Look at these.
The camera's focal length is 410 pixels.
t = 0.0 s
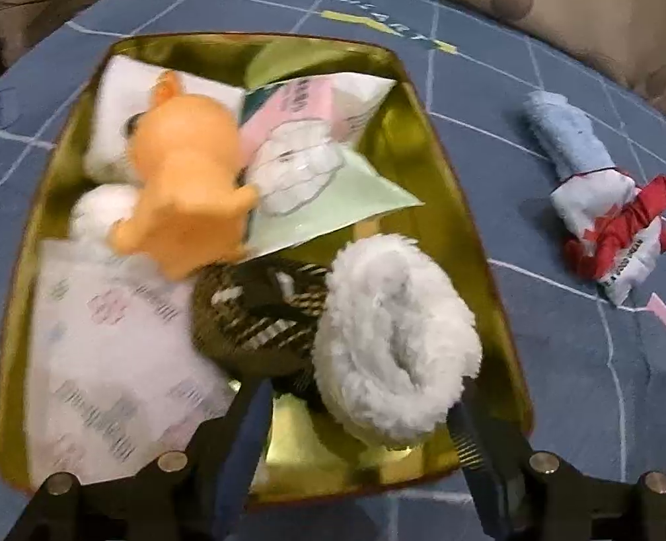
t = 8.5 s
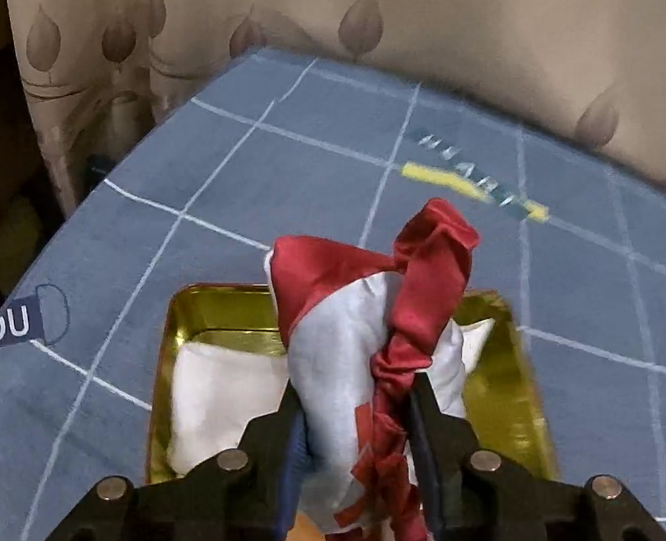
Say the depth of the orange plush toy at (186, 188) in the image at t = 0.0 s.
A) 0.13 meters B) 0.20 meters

A

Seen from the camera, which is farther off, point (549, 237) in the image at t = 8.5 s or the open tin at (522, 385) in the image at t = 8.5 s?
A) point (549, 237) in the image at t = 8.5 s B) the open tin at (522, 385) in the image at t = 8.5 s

A

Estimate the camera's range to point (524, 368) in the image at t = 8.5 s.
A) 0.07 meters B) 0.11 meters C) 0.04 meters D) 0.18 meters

D

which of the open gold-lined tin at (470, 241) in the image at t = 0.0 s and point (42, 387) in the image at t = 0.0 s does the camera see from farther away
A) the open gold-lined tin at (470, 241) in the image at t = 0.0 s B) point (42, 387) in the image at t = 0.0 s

A

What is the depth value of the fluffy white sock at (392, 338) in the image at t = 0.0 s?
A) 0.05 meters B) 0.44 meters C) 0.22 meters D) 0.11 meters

D

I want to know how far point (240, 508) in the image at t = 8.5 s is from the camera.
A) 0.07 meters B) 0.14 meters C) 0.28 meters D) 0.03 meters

A

